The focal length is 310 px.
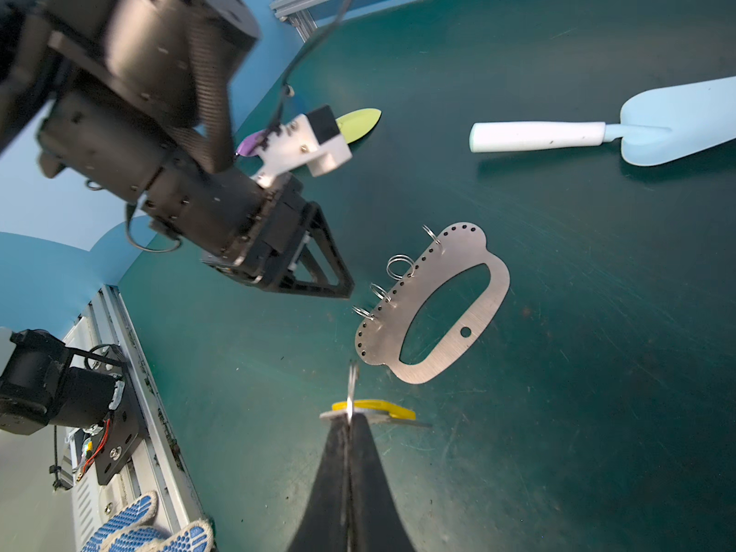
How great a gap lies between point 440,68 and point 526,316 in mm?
342

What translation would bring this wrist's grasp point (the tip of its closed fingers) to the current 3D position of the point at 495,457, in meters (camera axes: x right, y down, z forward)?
(0.088, 0.063, 0.114)

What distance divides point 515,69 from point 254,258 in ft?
1.162

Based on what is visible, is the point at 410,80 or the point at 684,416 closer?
the point at 684,416

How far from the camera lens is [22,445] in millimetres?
476

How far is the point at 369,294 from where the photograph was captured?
1.012 ft

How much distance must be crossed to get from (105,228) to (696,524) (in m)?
0.823

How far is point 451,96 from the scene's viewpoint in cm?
38.0

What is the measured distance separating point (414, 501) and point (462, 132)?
324 millimetres

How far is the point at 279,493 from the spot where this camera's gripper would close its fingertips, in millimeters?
217

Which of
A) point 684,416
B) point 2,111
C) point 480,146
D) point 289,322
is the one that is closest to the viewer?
point 2,111

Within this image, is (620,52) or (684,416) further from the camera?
(620,52)

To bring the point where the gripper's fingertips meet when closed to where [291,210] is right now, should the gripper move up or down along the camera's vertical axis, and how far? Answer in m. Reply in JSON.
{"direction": "up", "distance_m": 0.084}

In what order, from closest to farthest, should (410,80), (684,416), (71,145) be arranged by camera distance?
(71,145)
(684,416)
(410,80)

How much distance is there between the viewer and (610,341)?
0.691 ft

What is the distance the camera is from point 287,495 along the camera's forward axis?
260 mm

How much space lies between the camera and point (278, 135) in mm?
222

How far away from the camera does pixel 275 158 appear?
21.2 centimetres

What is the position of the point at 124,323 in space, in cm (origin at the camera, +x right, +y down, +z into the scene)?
(-42.0, 7.6, 51.0)

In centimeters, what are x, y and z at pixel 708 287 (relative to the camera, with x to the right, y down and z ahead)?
(20.1, 0.6, 20.1)

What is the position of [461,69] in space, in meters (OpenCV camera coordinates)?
(0.119, -0.249, 0.391)

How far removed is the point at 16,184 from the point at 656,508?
837mm

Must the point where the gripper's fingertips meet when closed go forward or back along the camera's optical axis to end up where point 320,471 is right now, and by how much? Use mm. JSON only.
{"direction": "back", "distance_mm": 21}

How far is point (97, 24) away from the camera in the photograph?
0.403ft

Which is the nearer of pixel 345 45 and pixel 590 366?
pixel 590 366

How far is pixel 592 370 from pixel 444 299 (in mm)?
104

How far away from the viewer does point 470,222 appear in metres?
0.291
